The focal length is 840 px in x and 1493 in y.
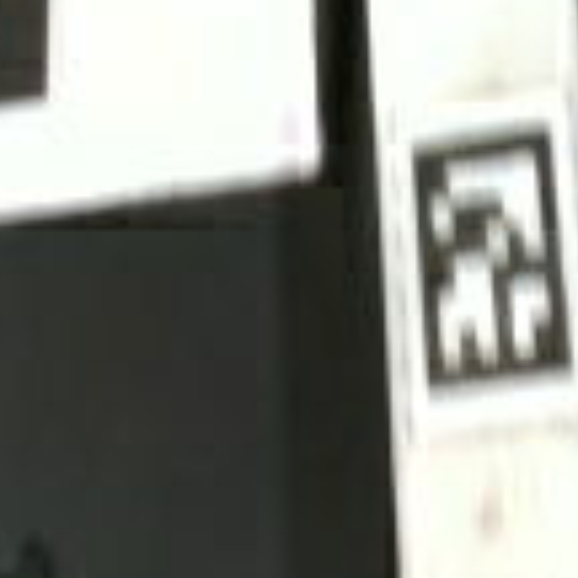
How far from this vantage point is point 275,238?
0.489ft

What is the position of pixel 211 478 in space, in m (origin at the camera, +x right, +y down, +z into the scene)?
(-0.013, 0.018, 0.145)

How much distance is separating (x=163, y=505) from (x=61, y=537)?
0.017 metres

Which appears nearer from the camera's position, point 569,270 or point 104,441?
point 569,270

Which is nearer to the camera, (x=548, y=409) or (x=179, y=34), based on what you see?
(x=548, y=409)

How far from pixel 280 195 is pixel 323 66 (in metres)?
0.016

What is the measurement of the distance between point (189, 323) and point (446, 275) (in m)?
0.052

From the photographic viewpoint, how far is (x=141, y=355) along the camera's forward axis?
14.9cm

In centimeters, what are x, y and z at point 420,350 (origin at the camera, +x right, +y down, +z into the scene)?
(1.8, 0.5, 11.3)

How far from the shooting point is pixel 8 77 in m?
0.159

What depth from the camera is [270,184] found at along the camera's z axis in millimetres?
150

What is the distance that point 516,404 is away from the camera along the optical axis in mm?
111

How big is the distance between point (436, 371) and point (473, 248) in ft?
0.036

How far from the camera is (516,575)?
0.351ft

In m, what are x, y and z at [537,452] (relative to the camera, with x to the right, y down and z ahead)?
(0.032, 0.012, 0.109)

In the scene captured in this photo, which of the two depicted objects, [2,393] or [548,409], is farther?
[2,393]

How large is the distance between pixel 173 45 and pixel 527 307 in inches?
2.91

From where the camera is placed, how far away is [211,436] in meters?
0.146

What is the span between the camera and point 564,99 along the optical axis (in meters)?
0.115

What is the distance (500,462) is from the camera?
11.0 centimetres
